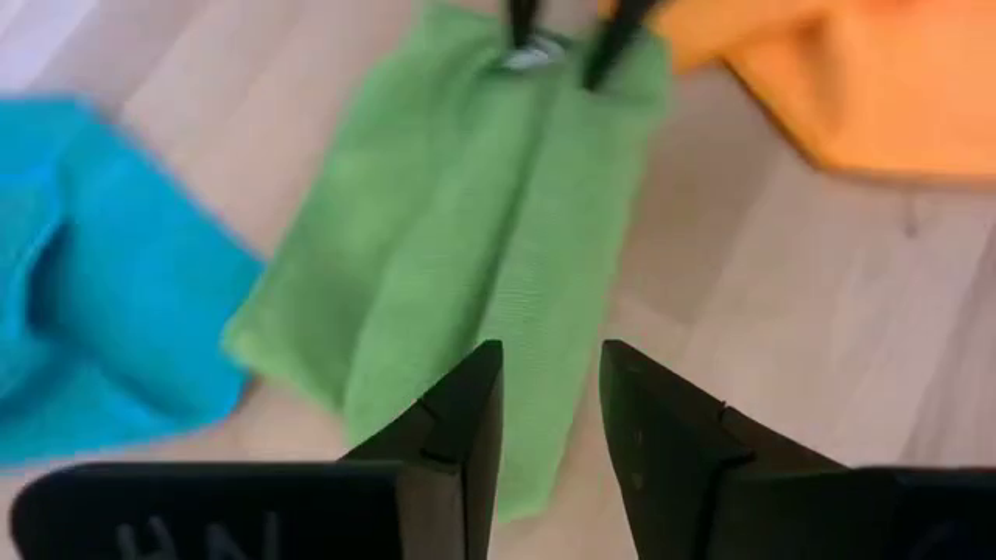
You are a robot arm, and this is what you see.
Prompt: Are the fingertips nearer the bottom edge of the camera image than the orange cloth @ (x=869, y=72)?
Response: Yes.

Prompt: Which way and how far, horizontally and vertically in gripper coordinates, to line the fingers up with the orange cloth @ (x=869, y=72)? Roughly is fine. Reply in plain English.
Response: To line the gripper up with the orange cloth @ (x=869, y=72) in its own frame, it should move 0.15 m to the right and 0.07 m up.

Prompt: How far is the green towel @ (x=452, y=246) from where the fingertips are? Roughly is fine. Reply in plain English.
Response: The separation between the fingertips and the green towel @ (x=452, y=246) measures 0.11 m.

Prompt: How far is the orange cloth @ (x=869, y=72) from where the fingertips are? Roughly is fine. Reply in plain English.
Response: The separation between the fingertips and the orange cloth @ (x=869, y=72) measures 0.22 m.

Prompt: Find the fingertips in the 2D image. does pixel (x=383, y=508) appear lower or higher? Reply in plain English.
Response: Pixel (x=383, y=508) is lower in the 2D image.

